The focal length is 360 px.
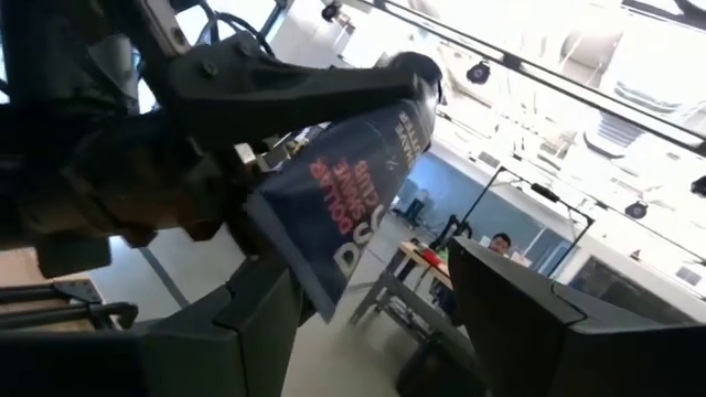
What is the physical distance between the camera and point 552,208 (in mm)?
4192

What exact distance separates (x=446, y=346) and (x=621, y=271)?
8.583 ft

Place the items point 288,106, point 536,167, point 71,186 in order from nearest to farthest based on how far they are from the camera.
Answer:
point 288,106 → point 71,186 → point 536,167

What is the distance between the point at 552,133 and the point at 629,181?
2.953 ft

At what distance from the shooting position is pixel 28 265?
0.626m

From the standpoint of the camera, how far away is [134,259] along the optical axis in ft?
7.739

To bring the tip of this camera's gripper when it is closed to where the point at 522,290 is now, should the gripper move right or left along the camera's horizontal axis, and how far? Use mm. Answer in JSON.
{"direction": "right", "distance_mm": 22}

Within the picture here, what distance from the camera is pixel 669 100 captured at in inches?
97.71

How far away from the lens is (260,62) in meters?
0.143

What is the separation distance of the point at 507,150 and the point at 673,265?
206.9 cm

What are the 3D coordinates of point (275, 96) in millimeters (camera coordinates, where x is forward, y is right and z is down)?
(136, -29, -39)

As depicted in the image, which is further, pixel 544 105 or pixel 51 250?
pixel 544 105

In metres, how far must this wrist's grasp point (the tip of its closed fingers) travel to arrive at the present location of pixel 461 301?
0.031

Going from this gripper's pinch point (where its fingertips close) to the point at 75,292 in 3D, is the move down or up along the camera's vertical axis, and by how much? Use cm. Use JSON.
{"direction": "down", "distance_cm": 14.5}

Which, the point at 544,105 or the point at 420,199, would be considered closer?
the point at 544,105

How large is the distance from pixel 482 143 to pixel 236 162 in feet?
15.619

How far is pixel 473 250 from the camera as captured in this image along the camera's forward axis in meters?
0.089

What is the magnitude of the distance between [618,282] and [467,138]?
7.629 ft

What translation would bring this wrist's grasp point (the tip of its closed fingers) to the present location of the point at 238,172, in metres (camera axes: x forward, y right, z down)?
(0.052, -0.061, -0.030)

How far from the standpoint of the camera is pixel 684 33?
2044 millimetres

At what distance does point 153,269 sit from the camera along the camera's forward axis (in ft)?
7.862

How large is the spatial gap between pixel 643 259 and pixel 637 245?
16.3cm

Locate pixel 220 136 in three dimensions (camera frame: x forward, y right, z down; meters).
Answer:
(0.145, -0.053, -0.025)

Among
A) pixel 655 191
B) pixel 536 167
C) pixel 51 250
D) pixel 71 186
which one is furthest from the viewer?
pixel 536 167

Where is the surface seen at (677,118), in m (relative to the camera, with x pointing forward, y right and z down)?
(2.536, 2.326, -0.575)

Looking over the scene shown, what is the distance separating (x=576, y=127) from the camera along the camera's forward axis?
3.662 m

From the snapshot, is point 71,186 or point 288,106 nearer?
point 288,106
